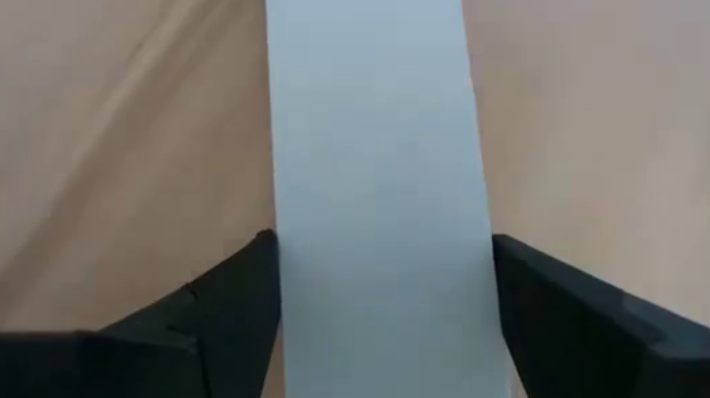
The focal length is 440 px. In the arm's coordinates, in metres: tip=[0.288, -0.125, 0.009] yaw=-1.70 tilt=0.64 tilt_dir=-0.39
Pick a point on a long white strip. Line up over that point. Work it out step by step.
Long white strip: pixel (396, 355)
Going straight down, the gripper lands at: (375, 257)
Offset right in the picture ~ 0.004 m
Offset up in the picture ~ -0.023 m
Picture right, in the arm's axes = (cos(yaw), sin(yaw)) = (cos(-1.70), sin(-1.70)) = (-0.129, -0.992)
Picture up, in the arm's axes = (-sin(yaw), cos(yaw)) = (0.992, -0.129)
Move = offset right * picture right + offset up * picture up = 0.004 * (-0.129, -0.992) + (-0.023) * (0.992, -0.129) = (-0.023, -0.001) m
Goal = tip + move = (0.288, -0.125) + (-0.023, -0.001) = (0.265, -0.126) m
Distance to move = sqrt((-0.023)**2 + (-0.001)**2) = 0.023 m
Lined up before the move (within 0.02 m)? 0.023 >= 0.02, so no
